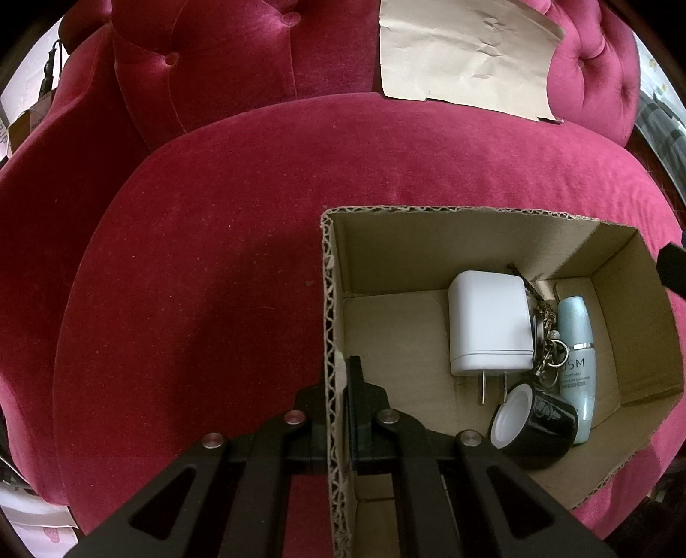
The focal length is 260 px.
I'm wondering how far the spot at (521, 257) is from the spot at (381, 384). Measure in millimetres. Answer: 100mm
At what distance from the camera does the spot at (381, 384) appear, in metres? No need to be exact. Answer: 0.13m
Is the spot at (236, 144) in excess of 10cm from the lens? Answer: yep
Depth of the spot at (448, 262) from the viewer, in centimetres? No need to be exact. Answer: 12cm
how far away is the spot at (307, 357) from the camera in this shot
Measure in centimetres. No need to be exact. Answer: 13cm
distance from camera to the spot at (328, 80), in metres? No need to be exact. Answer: 0.27m
